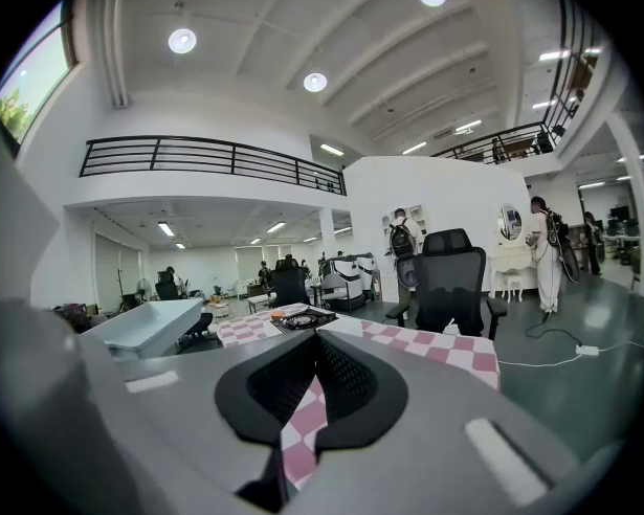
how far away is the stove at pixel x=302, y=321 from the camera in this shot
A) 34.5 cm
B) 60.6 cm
B
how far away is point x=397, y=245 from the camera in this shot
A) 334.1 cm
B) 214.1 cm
B
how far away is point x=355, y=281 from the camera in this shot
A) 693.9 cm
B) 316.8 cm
B
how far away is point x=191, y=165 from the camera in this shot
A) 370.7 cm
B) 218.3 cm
B
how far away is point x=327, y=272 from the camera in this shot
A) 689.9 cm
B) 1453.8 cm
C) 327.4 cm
C
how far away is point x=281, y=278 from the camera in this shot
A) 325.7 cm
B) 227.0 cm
B
